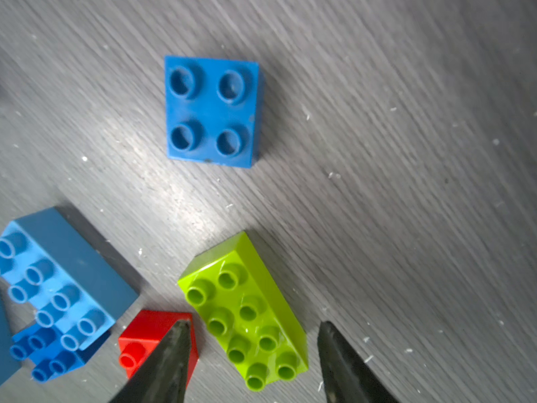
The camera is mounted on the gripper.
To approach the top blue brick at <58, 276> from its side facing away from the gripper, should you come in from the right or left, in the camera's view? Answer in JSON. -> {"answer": "left"}
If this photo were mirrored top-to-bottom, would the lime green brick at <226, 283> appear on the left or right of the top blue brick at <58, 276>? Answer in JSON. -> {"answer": "right"}
